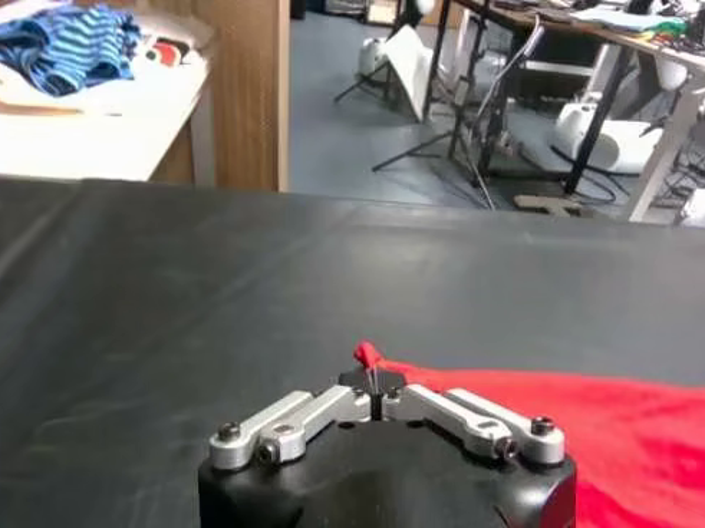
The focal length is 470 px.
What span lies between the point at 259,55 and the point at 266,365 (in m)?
0.670

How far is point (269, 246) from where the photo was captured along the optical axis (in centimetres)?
36.5

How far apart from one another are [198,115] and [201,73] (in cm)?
18.1

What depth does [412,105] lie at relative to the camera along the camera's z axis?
289.6cm

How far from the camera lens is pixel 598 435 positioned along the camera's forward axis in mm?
262

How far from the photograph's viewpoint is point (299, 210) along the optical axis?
412mm

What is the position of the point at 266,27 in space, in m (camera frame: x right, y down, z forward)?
(-0.137, -0.375, 0.748)

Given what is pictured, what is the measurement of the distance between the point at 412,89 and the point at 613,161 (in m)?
1.212

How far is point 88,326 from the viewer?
280 millimetres

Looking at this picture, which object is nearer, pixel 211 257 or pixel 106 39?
pixel 211 257

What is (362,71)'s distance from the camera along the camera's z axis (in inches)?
137.97

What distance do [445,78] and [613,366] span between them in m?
3.074

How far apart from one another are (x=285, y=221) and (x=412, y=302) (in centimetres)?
13.2

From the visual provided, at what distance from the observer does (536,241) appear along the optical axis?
16.36 inches

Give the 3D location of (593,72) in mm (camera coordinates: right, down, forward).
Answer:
(1748, -1387, 3395)

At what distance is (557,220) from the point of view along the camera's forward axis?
0.451 m

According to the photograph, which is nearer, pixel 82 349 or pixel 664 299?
pixel 82 349

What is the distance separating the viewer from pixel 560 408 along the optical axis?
276 mm

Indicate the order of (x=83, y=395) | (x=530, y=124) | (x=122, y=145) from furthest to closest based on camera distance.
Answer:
1. (x=530, y=124)
2. (x=122, y=145)
3. (x=83, y=395)

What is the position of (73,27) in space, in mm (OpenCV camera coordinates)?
(-342, -289, 574)

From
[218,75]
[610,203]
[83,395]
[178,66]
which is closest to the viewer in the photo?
[83,395]

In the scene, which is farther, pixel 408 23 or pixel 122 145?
pixel 408 23

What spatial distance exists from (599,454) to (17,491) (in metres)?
0.277
